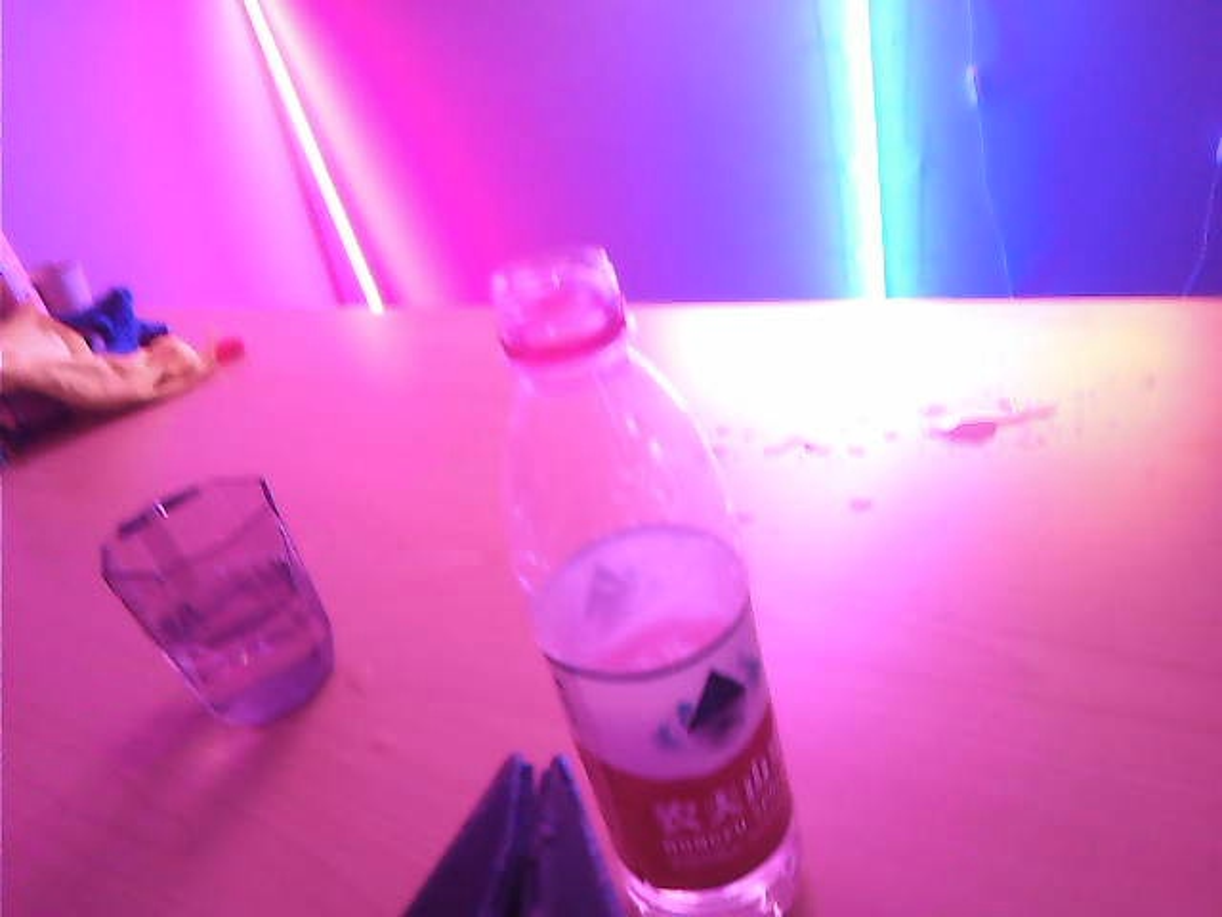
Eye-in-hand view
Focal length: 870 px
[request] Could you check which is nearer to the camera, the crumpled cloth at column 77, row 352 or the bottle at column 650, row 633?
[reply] bottle
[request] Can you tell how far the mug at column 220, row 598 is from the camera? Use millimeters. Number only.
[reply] 398
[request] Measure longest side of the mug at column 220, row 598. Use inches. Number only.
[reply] 4.9
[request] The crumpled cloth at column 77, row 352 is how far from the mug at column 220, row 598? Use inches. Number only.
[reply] 26.8
